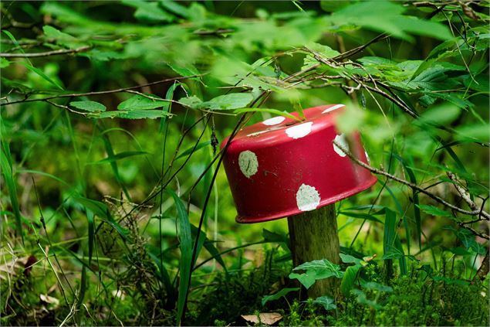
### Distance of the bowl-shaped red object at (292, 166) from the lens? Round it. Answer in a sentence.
The bowl-shaped red object at (292, 166) sits 115 cm from the camera.

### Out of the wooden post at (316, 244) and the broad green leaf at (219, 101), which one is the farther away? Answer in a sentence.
In this photo, of the wooden post at (316, 244) and the broad green leaf at (219, 101), the more distant one is the wooden post.

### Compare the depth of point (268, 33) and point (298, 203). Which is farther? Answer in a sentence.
Of the pair point (268, 33) and point (298, 203), the one farther out is point (298, 203).

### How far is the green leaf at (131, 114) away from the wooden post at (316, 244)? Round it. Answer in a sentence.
The Euclidean distance from the green leaf at (131, 114) to the wooden post at (316, 244) measures 33 cm.

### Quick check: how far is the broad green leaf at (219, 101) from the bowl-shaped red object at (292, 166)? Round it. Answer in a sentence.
The broad green leaf at (219, 101) and the bowl-shaped red object at (292, 166) are 16 cm apart.

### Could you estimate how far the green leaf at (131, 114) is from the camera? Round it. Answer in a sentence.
The z-distance from the camera to the green leaf at (131, 114) is 111 cm.

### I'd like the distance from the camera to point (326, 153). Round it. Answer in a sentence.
From the look of it, point (326, 153) is 116 cm from the camera.

